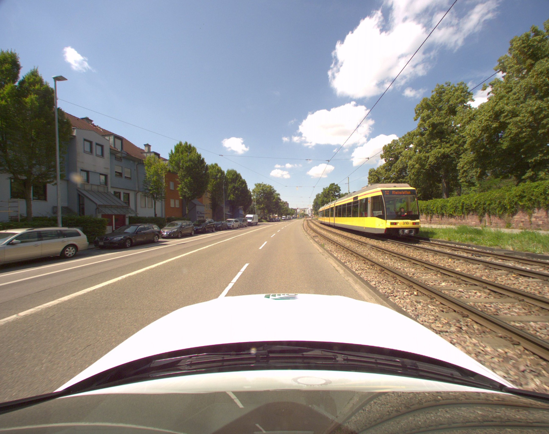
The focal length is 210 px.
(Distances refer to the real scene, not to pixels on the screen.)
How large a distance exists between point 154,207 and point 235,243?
67.2 feet

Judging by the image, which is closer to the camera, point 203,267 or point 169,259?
point 203,267

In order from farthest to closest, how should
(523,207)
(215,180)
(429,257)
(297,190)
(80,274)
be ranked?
(215,180) → (297,190) → (523,207) → (429,257) → (80,274)

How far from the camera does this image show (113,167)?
21.4m

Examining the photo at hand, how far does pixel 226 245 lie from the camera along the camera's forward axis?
37.0 ft

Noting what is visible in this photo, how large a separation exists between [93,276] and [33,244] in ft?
19.1

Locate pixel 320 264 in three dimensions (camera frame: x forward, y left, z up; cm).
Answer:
(652, -134, -153)

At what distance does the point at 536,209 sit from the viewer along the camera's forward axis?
13176 millimetres

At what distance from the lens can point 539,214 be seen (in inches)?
512

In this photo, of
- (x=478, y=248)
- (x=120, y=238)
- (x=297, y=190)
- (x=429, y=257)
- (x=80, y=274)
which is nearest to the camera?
(x=80, y=274)

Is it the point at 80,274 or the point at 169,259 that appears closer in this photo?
the point at 80,274

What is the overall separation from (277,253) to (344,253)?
2.83 m

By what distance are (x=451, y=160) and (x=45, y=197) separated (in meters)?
39.9

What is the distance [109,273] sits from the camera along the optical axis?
236 inches

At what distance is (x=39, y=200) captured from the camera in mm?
15529

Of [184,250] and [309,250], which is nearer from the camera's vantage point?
[309,250]

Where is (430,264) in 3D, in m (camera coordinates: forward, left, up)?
(6.01, -4.44, -1.41)

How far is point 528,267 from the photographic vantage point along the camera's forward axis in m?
5.83

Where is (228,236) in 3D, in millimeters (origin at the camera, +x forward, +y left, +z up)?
(17730, 4286, -1776)

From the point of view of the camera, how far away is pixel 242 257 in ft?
25.8

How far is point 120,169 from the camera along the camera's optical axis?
72.9ft

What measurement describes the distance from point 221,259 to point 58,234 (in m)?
8.52

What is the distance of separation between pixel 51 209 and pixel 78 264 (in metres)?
13.4
